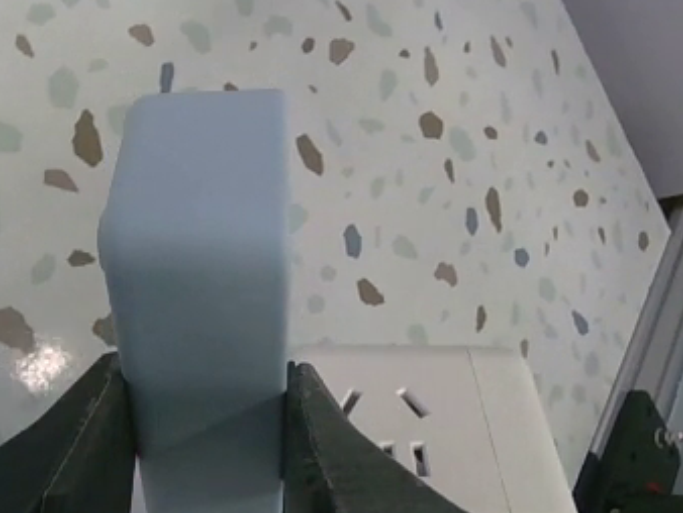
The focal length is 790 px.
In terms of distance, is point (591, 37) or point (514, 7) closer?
point (514, 7)

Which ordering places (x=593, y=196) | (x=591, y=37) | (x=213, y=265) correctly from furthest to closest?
(x=591, y=37)
(x=593, y=196)
(x=213, y=265)

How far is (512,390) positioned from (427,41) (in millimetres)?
298

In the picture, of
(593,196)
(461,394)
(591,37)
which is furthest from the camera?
(591,37)

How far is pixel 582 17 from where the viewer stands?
60.1 centimetres

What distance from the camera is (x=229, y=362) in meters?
0.119

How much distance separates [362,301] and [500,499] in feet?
0.708

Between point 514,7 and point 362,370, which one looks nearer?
point 362,370

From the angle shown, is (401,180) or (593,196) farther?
(593,196)

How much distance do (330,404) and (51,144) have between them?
0.620 ft

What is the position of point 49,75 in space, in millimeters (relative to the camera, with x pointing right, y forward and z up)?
(-103, 268, 64)

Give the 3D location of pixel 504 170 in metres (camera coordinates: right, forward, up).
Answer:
(0.095, 0.481, 0.051)

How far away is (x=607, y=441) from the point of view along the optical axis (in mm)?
520

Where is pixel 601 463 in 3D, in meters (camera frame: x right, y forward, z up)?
(0.159, 0.509, -0.128)

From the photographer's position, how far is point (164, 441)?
0.427 ft

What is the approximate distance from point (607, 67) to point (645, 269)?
0.510ft

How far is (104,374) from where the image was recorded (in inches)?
4.96

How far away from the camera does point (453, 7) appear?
1.530ft

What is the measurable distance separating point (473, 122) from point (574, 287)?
0.135 metres

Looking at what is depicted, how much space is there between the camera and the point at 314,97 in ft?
1.206

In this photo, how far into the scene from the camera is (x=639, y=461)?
1.741ft

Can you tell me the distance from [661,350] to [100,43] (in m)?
0.469

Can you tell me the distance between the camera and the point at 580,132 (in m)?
0.560
